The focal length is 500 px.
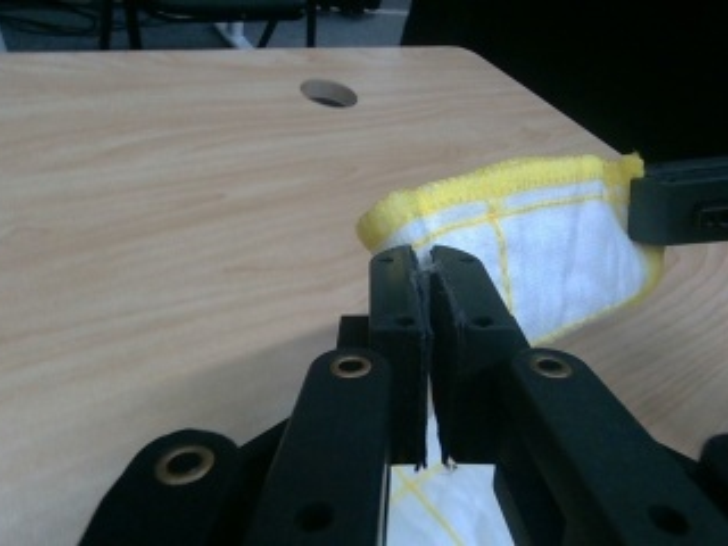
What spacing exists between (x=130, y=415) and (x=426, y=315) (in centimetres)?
15.0

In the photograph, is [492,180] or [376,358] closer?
[376,358]

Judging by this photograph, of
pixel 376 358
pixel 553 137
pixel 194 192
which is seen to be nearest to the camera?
pixel 376 358

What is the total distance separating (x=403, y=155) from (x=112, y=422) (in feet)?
0.894

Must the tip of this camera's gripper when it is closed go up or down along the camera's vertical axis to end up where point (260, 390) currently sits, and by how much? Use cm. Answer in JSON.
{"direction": "down", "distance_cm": 4.3}

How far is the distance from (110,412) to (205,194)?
143 mm

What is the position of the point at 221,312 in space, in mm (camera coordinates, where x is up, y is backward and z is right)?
(-19, -237, -68)

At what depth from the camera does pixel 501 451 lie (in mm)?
79

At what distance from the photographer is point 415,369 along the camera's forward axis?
0.081m

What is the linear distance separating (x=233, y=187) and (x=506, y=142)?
256mm

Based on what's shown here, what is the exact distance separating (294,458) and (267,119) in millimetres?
348

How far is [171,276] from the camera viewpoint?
9.64 inches

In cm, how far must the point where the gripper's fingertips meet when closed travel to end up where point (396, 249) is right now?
1.4

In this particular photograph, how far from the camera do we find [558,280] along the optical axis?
15.2 centimetres

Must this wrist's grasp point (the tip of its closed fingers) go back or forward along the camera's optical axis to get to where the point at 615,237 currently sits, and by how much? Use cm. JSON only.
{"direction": "forward", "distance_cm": 5.0}

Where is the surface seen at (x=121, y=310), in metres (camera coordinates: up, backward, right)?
(-0.017, -0.225, -0.109)

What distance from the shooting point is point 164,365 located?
210mm

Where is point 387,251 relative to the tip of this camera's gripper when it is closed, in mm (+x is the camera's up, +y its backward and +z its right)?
(12, 1, -7)

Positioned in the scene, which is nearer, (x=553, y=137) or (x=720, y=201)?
(x=720, y=201)

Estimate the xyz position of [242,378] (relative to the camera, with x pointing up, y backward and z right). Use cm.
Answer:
(-4.6, -21.5, -5.2)

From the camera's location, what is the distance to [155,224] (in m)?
0.267

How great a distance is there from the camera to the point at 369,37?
206.1cm

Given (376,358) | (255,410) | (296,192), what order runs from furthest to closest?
(296,192) > (255,410) > (376,358)

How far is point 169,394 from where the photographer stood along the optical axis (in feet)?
0.662

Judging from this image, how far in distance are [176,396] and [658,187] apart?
0.194 m

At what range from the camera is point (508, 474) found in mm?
76

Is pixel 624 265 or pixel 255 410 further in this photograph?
pixel 255 410
